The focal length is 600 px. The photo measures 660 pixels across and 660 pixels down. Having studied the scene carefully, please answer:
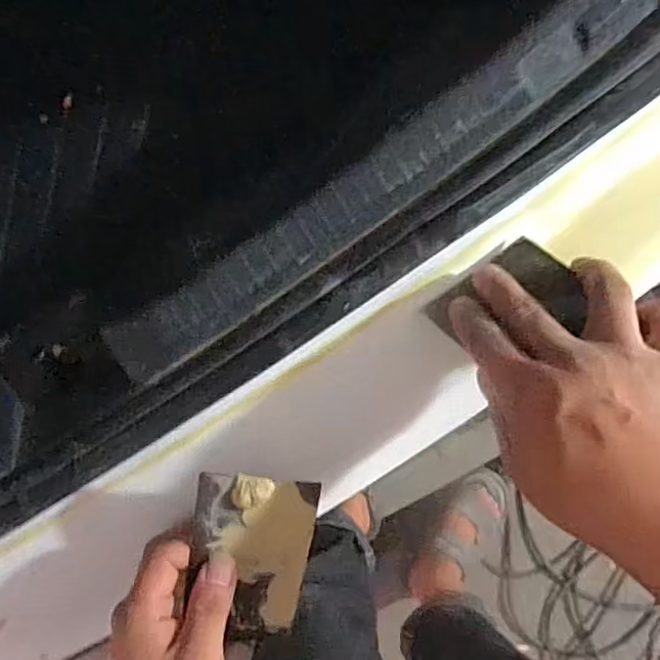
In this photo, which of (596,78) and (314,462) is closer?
(596,78)

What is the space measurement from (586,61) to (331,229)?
158 mm

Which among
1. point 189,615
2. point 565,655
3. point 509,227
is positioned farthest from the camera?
point 565,655

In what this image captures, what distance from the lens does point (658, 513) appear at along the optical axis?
0.786 ft

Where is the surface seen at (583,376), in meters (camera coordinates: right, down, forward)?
(0.110, 0.020, 0.270)

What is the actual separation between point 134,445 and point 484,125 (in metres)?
0.269

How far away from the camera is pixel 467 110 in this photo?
12.64 inches

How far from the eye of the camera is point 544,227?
1.207 ft

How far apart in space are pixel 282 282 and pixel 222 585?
0.581ft

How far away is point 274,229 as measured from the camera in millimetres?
330

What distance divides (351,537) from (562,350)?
630mm

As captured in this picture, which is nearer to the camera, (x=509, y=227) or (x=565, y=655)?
(x=509, y=227)

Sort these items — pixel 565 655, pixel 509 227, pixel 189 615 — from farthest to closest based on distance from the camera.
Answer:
pixel 565 655 > pixel 509 227 > pixel 189 615

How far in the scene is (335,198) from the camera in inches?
12.94

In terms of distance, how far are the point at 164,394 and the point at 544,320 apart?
216 mm

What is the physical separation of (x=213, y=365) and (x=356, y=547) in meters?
0.572

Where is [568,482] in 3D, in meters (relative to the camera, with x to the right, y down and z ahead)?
(0.101, 0.066, 0.262)

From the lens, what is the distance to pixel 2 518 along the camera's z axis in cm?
35.7

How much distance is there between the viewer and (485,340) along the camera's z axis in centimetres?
30.8

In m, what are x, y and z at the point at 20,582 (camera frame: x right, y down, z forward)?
(-0.217, 0.178, 0.401)

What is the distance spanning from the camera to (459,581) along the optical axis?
0.979 m

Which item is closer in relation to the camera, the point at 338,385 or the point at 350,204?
the point at 350,204

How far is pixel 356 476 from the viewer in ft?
1.324
